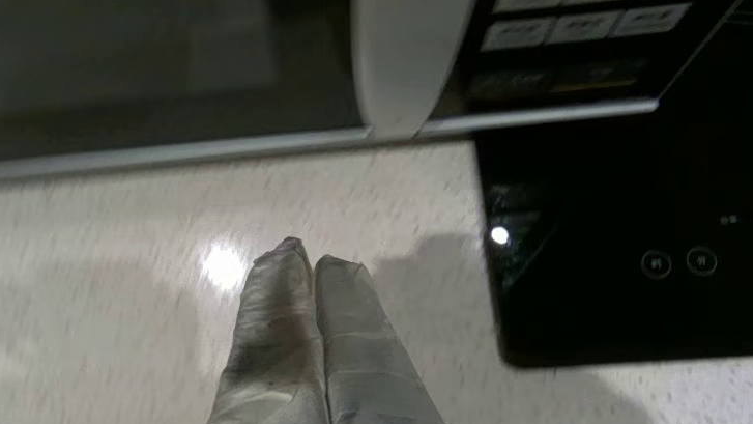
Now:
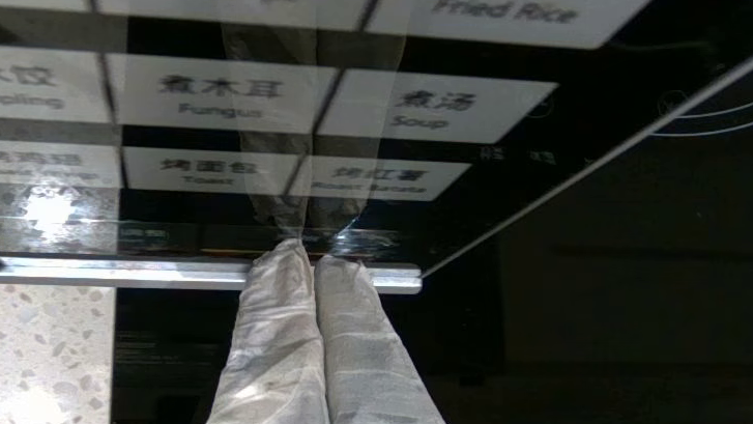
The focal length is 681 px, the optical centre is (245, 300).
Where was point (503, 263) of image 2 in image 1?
[711, 114]
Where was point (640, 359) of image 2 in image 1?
out of view
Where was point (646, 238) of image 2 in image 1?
out of view
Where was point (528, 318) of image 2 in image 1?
[734, 143]
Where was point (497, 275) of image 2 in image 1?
[708, 121]
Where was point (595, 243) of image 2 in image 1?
out of view
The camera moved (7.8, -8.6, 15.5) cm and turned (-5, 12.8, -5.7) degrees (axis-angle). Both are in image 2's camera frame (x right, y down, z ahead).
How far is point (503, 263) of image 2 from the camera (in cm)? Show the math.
In image 1: (711, 114)
Lens distortion: small
With the camera's turn undone = (711, 114) rotated by (5, -12.8, 5.7) degrees = (539, 111)
Shift in y = 111 - 263 = -152 px
Pixels from centre = 111 - 300 = -189 px
Depth = (focal length · move down - pixels from centre · move ahead) / shift = (681 · (-8.6) - (-189) · 15.5) / (-152) = (-5856.6 - (-2929.5)) / (-152) = -2927.1 / (-152) = 19.3 cm
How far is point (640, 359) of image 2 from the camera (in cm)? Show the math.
In image 1: out of view, so can't triangulate
Estimated depth ≈ 19.1 cm
